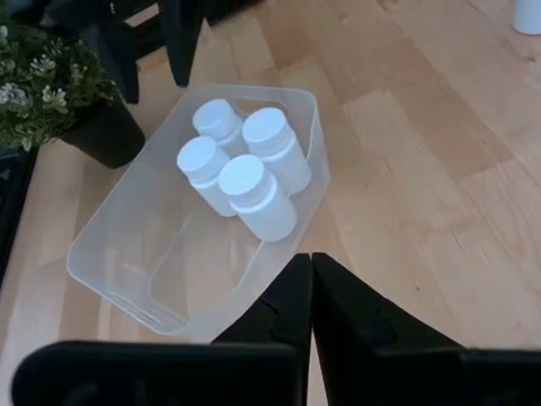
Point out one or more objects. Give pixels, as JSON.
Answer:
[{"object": "clear basket", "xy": [126, 254]}]

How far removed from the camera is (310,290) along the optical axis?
80 mm

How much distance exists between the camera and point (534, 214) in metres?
0.244

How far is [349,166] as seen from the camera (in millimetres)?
322

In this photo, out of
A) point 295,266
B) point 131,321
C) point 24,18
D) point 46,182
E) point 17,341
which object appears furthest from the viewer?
point 46,182

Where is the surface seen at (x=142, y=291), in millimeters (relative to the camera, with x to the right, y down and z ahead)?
(-117, 81, 329)

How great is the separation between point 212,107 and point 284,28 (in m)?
0.231

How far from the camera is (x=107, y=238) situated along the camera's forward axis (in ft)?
0.976

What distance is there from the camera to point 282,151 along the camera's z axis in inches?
11.34

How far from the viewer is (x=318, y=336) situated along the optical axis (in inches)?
3.58

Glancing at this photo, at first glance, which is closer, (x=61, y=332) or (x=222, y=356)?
(x=222, y=356)

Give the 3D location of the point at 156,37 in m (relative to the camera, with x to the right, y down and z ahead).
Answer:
(-0.182, -0.262, 0.576)

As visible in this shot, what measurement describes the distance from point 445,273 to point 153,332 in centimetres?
23.0

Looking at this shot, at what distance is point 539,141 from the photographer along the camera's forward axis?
0.891 feet

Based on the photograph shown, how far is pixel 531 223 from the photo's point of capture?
0.242 m

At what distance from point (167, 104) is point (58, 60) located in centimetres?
17.6

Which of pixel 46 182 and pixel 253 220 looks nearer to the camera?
pixel 253 220

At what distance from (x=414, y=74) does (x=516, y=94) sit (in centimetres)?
9.0
